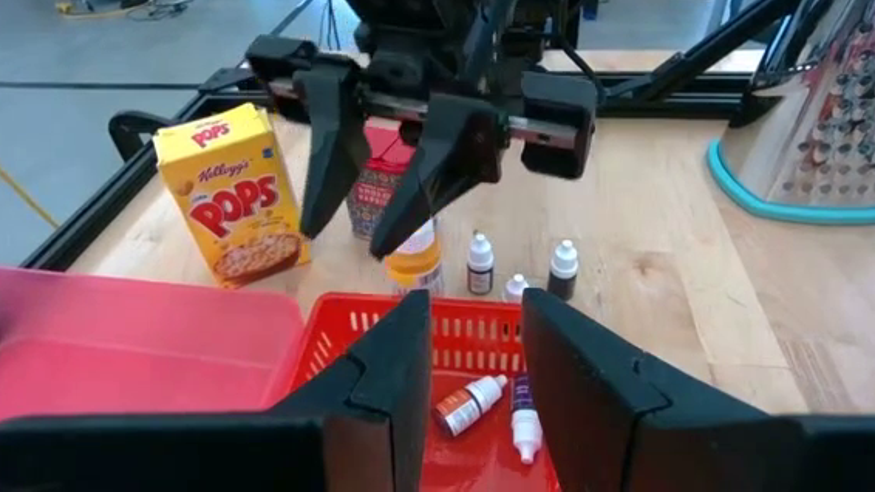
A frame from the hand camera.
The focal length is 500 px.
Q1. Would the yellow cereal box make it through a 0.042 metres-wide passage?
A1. no

